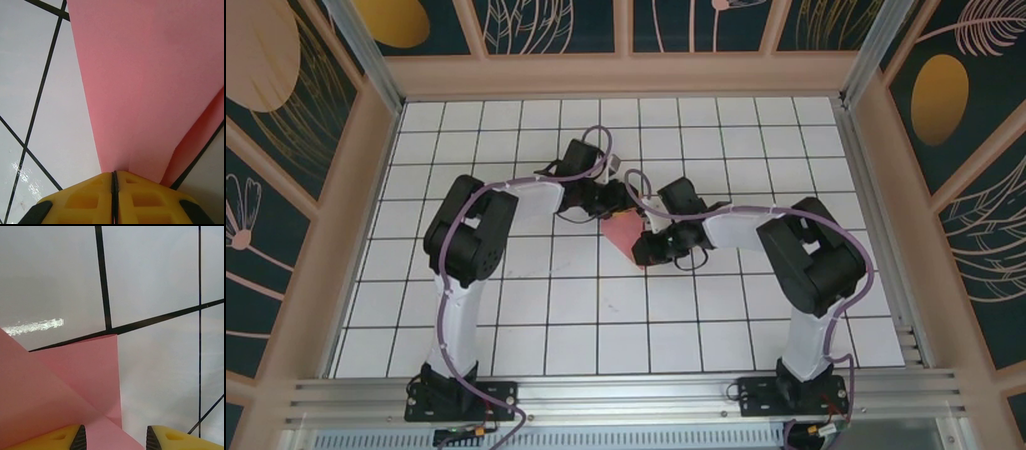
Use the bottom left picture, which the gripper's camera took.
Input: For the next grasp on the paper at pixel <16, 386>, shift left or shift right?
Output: left
